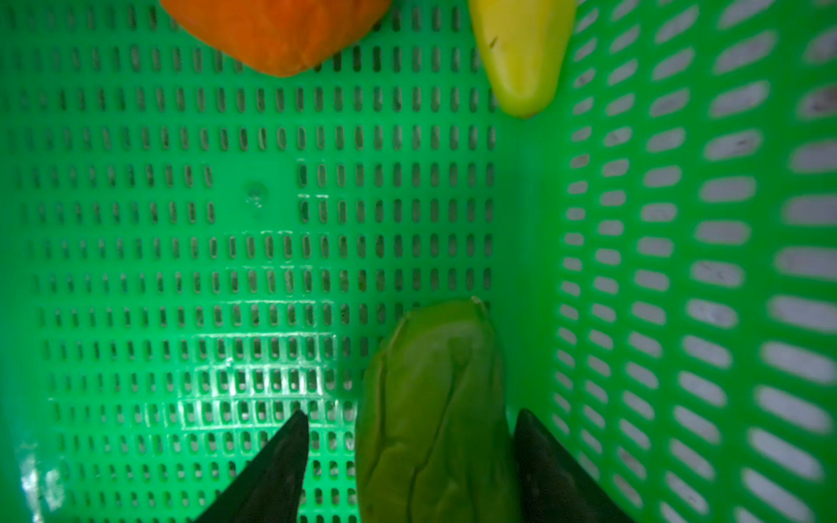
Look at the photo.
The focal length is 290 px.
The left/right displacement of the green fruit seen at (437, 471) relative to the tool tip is 0.007 m to the right.
